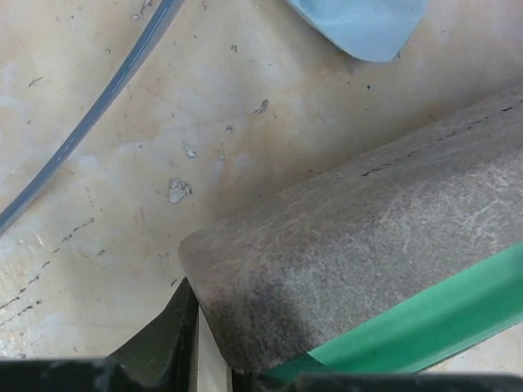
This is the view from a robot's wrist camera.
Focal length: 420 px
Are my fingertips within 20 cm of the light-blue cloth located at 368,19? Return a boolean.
True
